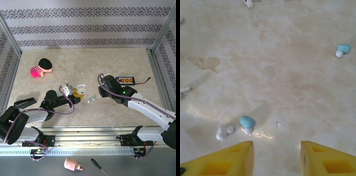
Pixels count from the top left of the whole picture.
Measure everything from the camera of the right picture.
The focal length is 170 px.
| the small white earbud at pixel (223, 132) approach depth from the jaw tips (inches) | 5.0 |
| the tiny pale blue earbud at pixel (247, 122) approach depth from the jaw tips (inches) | 5.3 |
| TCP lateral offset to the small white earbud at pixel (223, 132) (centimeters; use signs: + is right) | -7.8 |
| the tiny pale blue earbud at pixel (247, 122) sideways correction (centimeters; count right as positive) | -4.3 |
